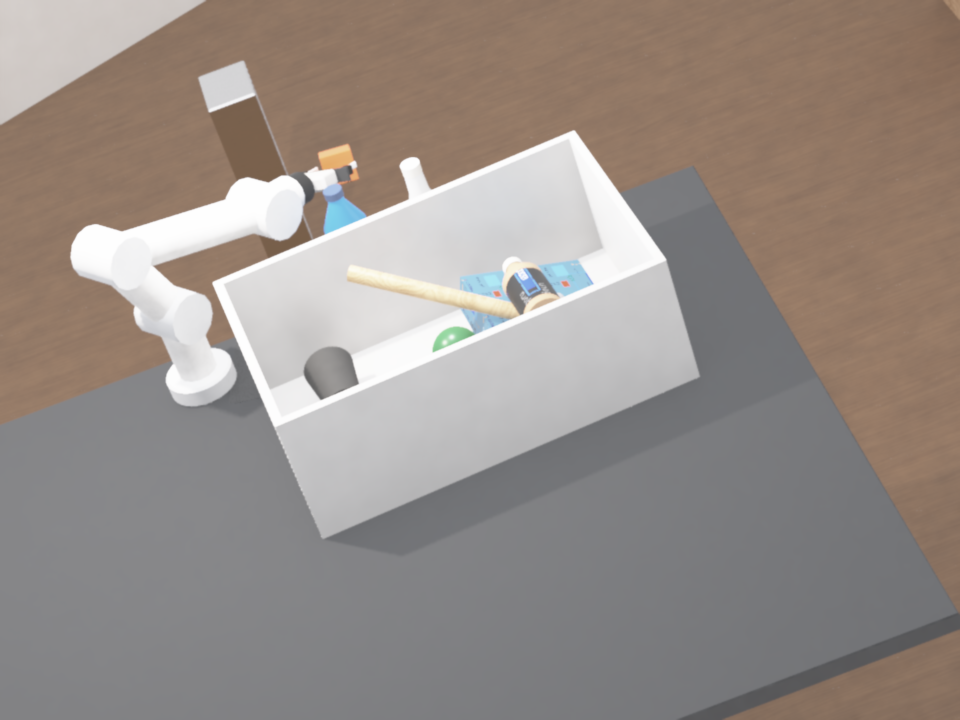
- distance camera to the hammer at column 432, row 292: 3.94 meters
- range the surface at column 483, row 452 to the cup at column 330, row 372: 0.31 meters
- the cup at column 330, row 372 depth: 4.02 meters
- direct distance the surface at column 556, row 222–the hammer at column 432, row 292: 0.30 meters
- depth to the surface at column 556, row 222: 4.15 meters
- depth of the surface at column 432, row 355: 3.74 meters
- depth to the surface at column 539, row 382: 3.81 meters
- the surface at column 466, row 304 distance to camera: 3.93 meters
